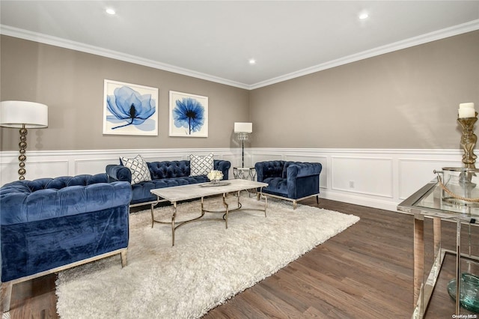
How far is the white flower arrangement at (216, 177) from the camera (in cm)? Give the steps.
Edge pixels: (206, 176), (223, 176)
True span ≈ 22.9 cm
Apparent span = 223 - 206 = 17 px
Focal length ≈ 230 px
Distance from the camera = focal length · true span / apparent span = 230 · 22.9 / 17 = 309.8 cm
